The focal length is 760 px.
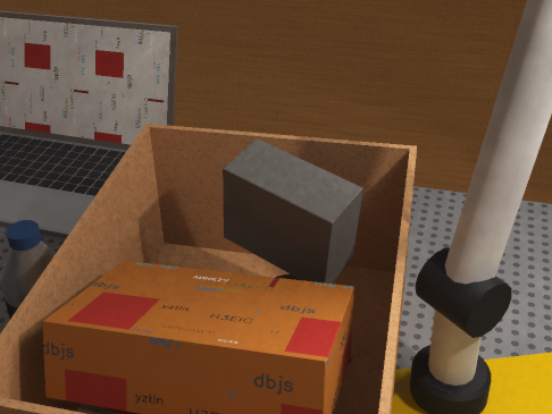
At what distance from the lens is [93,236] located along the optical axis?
0.732 meters

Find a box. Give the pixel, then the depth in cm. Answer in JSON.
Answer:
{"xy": [205, 348], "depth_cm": 56.4}

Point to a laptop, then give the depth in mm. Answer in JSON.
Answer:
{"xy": [59, 118], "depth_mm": 1131}

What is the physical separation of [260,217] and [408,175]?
0.499 feet

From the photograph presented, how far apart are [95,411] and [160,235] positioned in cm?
33.3

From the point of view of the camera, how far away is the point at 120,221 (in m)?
0.798

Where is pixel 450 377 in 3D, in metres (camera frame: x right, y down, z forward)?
(0.157, 0.154, 0.719)

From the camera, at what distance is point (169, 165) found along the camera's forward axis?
876 mm

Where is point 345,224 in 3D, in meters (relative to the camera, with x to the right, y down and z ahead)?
(0.064, 0.015, 0.715)

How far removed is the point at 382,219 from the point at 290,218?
0.599 ft

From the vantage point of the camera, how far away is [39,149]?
1120 millimetres

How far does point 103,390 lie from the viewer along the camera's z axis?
23.34 inches

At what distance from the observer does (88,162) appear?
3.563 feet

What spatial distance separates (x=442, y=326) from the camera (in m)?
0.691

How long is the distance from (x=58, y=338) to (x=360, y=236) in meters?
0.398

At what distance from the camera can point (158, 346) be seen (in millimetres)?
572
